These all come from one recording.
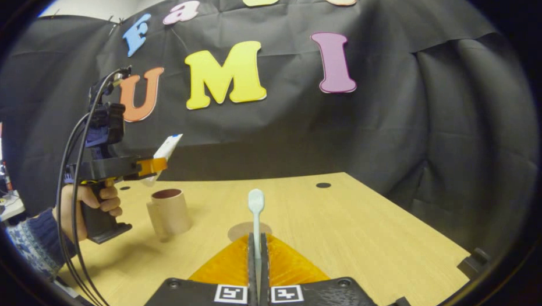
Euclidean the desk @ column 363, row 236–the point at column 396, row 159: 556 millimeters
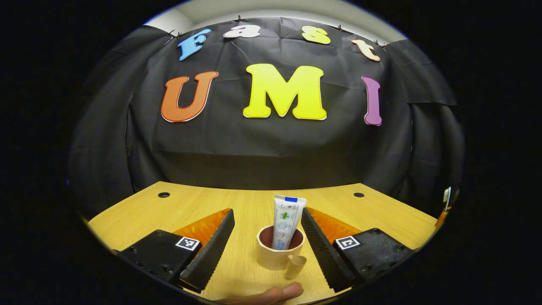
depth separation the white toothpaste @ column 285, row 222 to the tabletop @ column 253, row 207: 228 millimeters
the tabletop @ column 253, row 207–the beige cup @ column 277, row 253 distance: 271 millimeters
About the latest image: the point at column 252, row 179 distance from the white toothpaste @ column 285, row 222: 383 millimeters
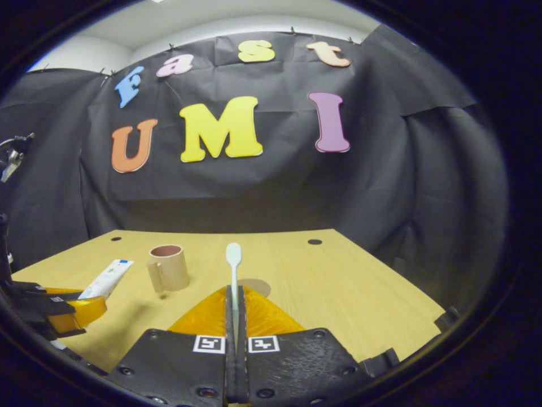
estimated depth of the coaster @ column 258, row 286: 359 millimeters
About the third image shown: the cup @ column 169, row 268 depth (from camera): 291 millimeters
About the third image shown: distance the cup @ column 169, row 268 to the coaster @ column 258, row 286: 195 millimeters
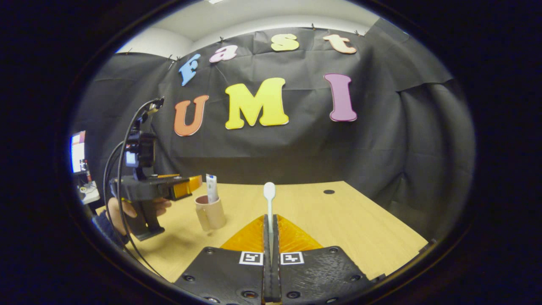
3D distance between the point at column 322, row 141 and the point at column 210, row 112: 694 millimeters
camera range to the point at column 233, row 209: 441 millimeters
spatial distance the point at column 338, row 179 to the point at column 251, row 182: 505 millimeters
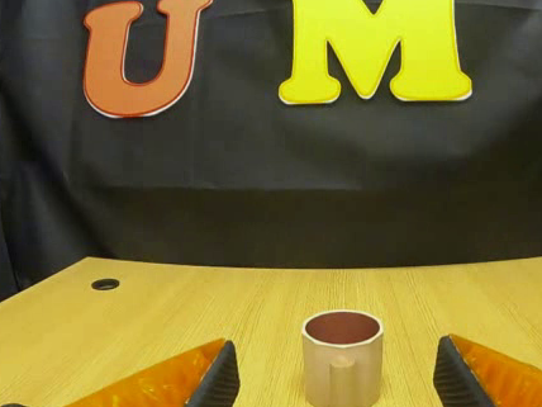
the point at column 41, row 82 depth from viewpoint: 739 millimeters
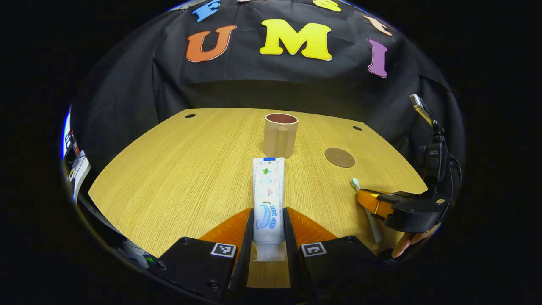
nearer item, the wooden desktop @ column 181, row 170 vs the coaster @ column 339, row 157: the wooden desktop
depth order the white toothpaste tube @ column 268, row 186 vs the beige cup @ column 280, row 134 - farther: the beige cup
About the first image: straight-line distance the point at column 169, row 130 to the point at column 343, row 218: 803 millimeters
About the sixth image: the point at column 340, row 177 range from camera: 276 millimeters
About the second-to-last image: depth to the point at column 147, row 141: 746 millimeters
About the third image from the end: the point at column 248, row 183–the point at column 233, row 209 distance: 332 millimeters
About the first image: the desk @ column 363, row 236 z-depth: 301 millimeters
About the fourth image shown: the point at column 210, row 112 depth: 765 millimeters
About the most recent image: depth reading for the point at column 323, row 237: 84 millimeters
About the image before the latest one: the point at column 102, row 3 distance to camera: 727 millimeters
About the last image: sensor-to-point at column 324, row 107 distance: 619 millimeters
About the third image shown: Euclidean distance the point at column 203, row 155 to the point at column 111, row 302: 701 millimeters
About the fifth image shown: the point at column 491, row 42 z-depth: 596 millimeters
